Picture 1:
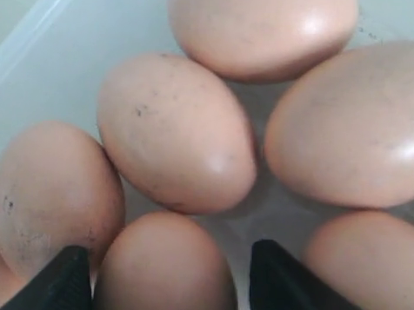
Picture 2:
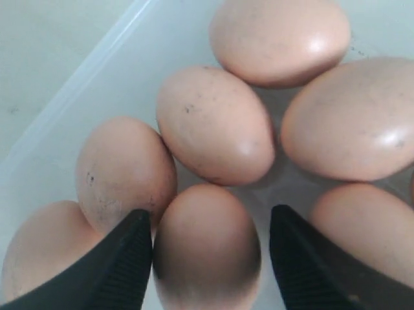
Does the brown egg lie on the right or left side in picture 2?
left
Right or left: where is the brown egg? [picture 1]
left
